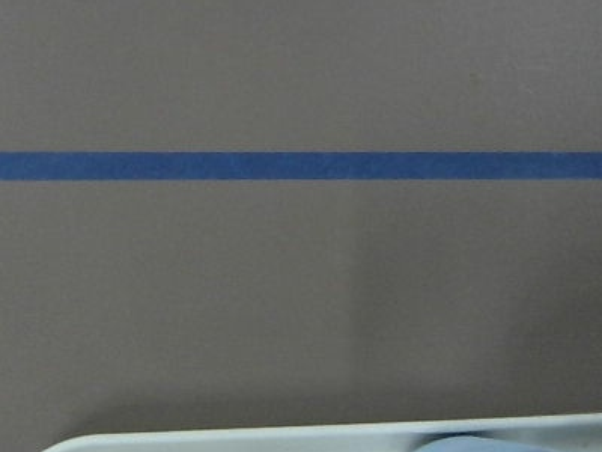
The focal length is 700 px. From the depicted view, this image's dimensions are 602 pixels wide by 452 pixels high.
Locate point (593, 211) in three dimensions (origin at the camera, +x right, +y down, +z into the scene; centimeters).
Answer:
(10.3, -0.5, 25.0)

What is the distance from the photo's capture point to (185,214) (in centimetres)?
23.8

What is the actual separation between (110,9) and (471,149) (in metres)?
0.138

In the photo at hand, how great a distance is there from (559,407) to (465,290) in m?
0.048

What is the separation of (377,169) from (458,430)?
0.089m

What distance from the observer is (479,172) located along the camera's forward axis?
248 mm

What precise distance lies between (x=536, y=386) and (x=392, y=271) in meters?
0.061

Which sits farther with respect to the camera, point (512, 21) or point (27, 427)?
point (512, 21)

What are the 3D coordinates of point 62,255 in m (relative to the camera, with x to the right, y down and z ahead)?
(-0.080, 0.010, 0.233)

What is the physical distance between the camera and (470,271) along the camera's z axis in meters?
0.243

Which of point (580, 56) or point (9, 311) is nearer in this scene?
point (9, 311)

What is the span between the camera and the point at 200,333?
0.765ft

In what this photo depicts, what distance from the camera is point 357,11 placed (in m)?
0.252

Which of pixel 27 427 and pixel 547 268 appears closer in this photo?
pixel 27 427

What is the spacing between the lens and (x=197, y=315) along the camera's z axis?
9.20 inches

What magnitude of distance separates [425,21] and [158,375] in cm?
15.6

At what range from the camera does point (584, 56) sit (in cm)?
25.7

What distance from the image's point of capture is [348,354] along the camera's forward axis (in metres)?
0.236

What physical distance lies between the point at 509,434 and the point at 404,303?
0.172ft

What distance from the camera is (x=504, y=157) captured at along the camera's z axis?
9.84 inches

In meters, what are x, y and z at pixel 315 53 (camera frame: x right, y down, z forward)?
(0.005, -0.062, 0.249)
